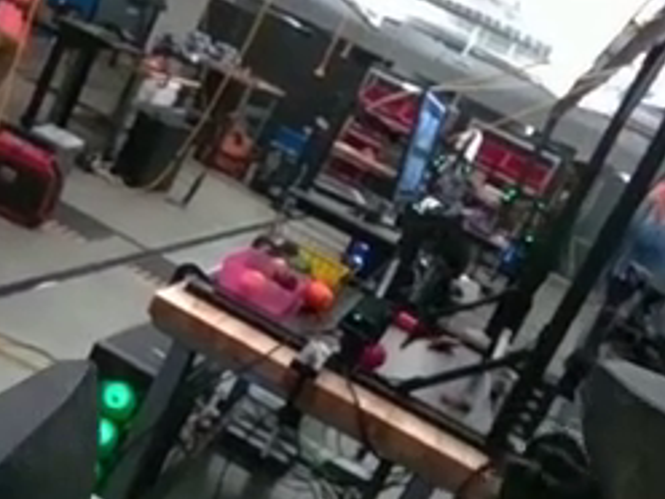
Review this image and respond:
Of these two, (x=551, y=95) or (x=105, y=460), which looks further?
(x=551, y=95)

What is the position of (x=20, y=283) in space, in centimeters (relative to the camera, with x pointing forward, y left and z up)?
(379.6, 140.1, -14.9)

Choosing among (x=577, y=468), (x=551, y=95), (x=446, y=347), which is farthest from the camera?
(x=551, y=95)

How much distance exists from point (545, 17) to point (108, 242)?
2955 millimetres

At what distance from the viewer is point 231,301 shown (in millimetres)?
1976

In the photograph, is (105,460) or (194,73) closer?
(105,460)

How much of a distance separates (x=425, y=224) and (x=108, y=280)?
2837mm

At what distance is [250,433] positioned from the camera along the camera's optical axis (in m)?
2.84

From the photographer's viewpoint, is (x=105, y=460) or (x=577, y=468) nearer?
(x=577, y=468)

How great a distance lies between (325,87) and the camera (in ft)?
18.70

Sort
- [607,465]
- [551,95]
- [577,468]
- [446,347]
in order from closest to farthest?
1. [607,465]
2. [577,468]
3. [446,347]
4. [551,95]

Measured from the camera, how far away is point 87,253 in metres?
4.62

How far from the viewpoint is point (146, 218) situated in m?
5.55

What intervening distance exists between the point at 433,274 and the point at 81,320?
2.24 m

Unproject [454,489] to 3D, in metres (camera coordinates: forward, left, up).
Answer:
(1.750, -0.240, -0.479)

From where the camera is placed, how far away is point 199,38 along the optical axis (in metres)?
5.70

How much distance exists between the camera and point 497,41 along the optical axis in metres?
5.46

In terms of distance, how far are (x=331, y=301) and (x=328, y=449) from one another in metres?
0.95

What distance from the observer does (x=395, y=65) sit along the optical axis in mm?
5659

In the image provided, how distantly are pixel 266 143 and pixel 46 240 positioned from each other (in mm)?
1799

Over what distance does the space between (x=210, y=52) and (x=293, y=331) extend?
160.22 inches

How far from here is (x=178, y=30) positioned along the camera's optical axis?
5.82 m

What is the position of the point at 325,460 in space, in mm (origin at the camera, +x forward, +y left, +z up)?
(2981, 28, -721)
